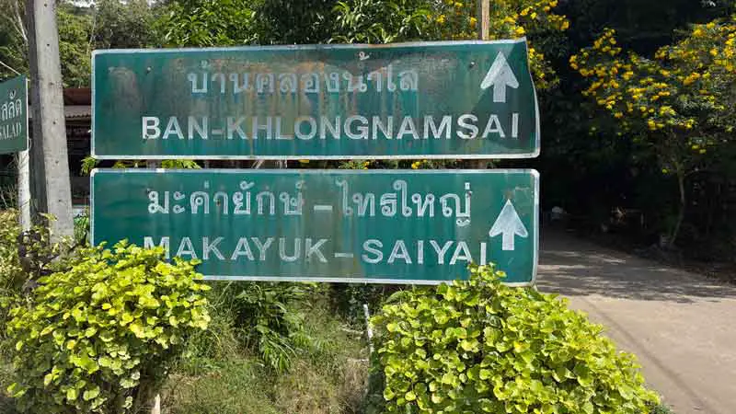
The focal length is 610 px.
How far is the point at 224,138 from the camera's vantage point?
2.96 metres

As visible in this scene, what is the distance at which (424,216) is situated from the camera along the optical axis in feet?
9.12

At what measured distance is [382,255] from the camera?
111 inches

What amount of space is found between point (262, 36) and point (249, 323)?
109 inches

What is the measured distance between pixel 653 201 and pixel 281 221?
44.5ft

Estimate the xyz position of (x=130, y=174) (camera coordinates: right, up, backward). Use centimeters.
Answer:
(-115, 16, -296)

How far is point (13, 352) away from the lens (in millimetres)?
3344

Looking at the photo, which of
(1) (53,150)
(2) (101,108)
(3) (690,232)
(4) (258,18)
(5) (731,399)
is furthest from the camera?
(3) (690,232)

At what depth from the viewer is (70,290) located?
2.56 m

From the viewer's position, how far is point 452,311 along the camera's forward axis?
7.93 feet

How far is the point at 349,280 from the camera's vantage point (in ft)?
9.35

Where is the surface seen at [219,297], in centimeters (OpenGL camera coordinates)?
(-103, -63, -422)

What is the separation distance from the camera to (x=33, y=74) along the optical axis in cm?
368

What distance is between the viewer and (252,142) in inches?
116

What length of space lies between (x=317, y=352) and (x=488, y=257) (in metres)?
1.81

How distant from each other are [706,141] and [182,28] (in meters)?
8.69

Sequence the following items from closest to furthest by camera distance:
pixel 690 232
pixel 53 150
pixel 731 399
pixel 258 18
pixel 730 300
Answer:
pixel 53 150 → pixel 731 399 → pixel 258 18 → pixel 730 300 → pixel 690 232

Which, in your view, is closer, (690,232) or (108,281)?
(108,281)

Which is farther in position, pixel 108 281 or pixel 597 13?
pixel 597 13

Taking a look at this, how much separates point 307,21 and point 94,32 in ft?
68.4

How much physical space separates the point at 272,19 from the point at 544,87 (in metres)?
8.38

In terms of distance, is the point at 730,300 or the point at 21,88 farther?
the point at 730,300

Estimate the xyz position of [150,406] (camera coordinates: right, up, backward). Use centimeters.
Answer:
(-102, -93, -285)
